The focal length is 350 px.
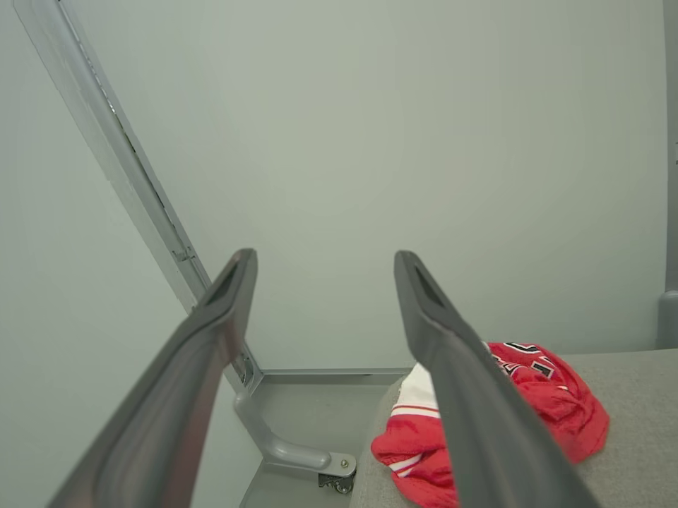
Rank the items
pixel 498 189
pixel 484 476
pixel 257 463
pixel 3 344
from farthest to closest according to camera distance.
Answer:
pixel 257 463
pixel 498 189
pixel 3 344
pixel 484 476

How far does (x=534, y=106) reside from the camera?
1.790ft

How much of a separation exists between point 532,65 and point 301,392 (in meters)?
0.921

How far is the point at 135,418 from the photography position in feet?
0.186

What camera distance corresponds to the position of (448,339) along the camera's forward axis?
3.05 inches

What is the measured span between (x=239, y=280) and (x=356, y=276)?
70.0cm

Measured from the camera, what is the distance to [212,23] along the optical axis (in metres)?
0.602

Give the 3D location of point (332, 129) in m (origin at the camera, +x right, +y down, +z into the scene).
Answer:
(-0.013, -0.237, 0.644)

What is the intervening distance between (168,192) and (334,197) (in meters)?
0.431

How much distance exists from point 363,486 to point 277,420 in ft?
2.024

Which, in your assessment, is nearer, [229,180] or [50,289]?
[50,289]

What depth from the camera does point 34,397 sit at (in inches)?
15.34

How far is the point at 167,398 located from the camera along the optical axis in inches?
2.41

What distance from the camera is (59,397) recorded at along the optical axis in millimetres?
415

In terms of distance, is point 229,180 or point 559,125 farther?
point 229,180

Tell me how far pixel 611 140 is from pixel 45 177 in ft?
2.725

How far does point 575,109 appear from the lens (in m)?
0.533

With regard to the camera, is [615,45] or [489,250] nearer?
[615,45]

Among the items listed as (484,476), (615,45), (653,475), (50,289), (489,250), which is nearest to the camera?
(484,476)

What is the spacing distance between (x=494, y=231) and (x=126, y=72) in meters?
0.831

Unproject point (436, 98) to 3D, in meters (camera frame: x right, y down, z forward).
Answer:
(0.161, -0.261, 0.576)

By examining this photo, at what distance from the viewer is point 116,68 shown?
2.274 feet

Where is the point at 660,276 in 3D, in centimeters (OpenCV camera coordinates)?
(55.3, 4.0, 61.4)
